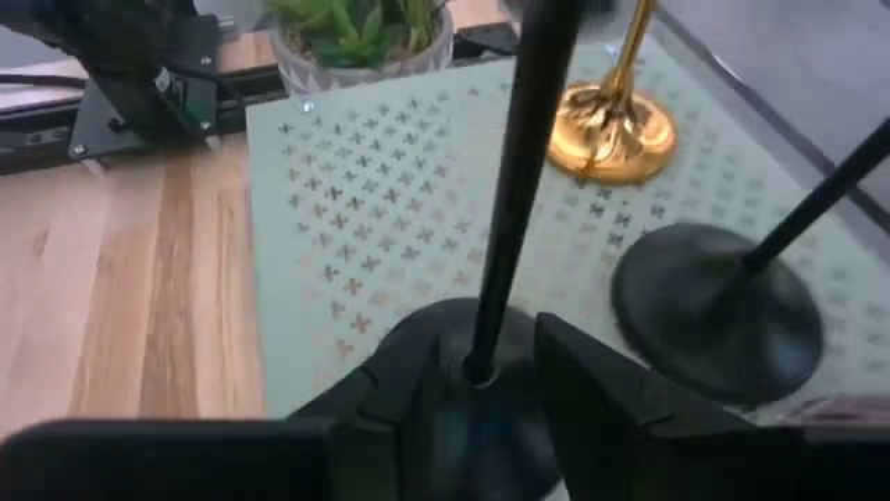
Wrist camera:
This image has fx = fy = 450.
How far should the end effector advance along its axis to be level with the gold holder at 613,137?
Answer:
10.5 cm
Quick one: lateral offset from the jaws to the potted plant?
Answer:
7.3 cm left
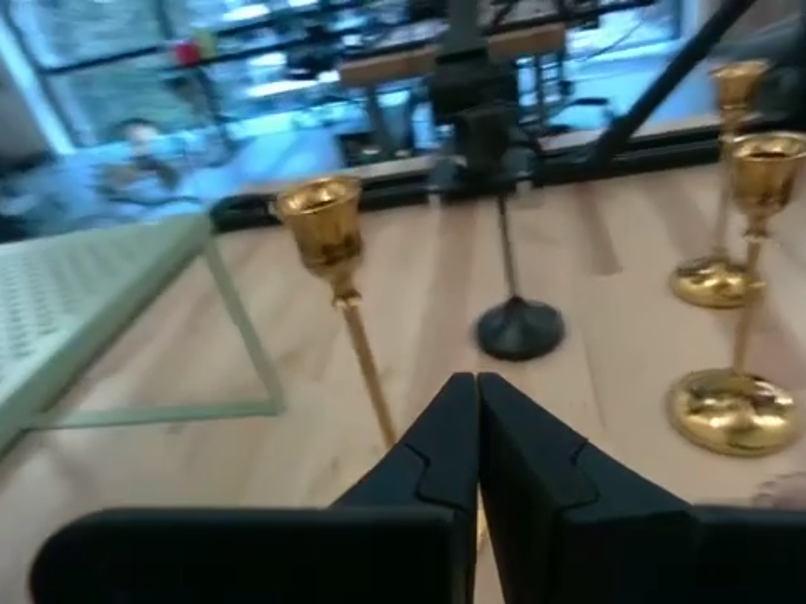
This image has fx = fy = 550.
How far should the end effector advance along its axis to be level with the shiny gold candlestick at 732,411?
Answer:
17.2 cm
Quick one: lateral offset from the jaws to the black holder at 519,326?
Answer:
5.7 cm right
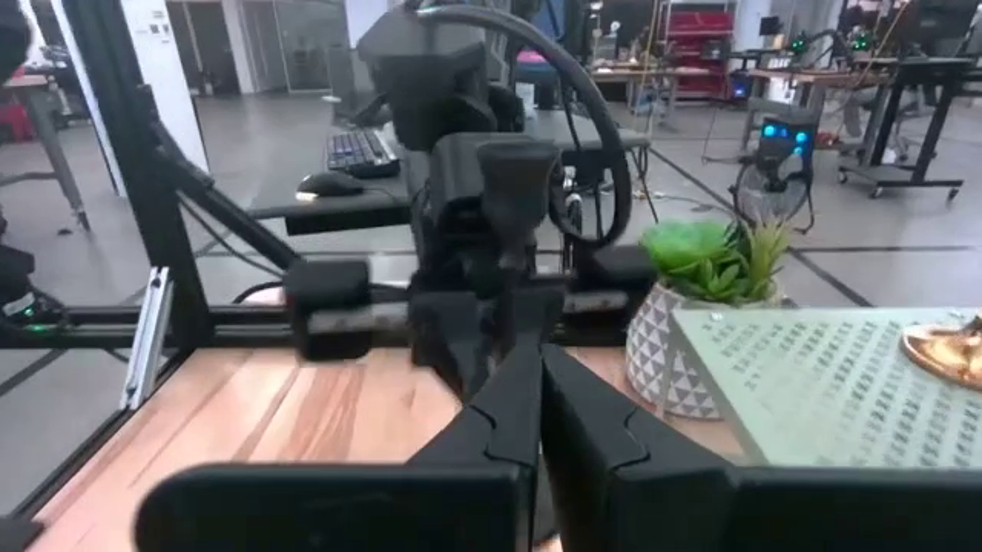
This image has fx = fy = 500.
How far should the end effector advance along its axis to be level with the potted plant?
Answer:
33.6 cm
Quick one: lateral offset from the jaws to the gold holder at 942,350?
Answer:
25.5 cm right
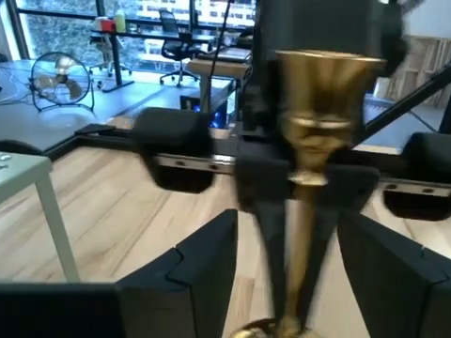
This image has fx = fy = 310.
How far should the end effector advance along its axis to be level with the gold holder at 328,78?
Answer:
3.1 cm
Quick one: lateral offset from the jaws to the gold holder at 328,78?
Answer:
1.6 cm right
